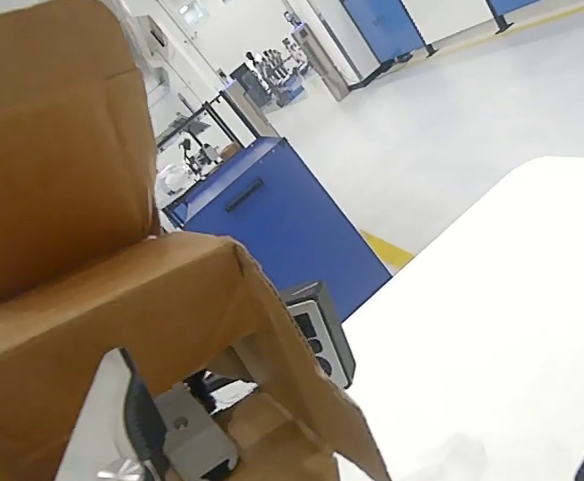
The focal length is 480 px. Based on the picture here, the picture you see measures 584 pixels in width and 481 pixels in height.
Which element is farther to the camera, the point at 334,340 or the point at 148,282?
the point at 334,340

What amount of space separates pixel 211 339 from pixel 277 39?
22.888ft

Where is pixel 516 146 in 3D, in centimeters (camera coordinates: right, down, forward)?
(118.4, -48.0, 247.1)

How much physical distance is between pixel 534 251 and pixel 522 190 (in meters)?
0.166

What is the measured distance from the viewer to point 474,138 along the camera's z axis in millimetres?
2947

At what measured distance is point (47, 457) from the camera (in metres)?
0.133

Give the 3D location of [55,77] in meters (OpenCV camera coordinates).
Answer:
(-0.057, -0.039, 0.133)

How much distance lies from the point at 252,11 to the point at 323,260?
574.8cm

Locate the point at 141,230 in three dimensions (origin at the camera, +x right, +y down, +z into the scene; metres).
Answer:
(-0.049, -0.002, 0.173)

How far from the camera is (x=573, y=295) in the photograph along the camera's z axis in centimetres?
45.9

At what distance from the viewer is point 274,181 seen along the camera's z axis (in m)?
1.537

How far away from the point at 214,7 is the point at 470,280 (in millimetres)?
6698

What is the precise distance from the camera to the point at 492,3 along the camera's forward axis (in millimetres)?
4496

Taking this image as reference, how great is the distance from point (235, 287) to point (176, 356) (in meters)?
0.027

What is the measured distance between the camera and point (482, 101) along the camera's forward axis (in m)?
3.380

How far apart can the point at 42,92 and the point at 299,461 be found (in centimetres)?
13.2

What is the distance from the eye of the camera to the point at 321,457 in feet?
0.514

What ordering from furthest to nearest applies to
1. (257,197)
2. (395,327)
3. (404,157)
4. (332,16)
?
(332,16) → (404,157) → (257,197) → (395,327)

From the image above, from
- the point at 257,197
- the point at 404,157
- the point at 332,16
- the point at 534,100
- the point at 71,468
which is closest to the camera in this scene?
the point at 71,468

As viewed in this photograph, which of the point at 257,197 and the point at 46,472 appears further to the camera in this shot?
the point at 257,197

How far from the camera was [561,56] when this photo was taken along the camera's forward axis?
10.031 ft

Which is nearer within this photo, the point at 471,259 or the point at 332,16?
the point at 471,259

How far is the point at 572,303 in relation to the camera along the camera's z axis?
450 mm
